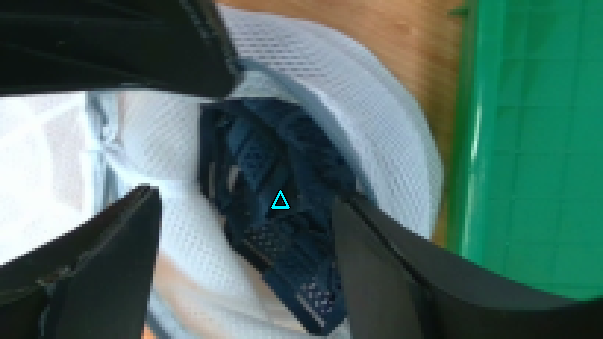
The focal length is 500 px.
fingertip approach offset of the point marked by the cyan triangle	0.024 meters.
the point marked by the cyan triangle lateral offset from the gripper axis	0.014 meters right.
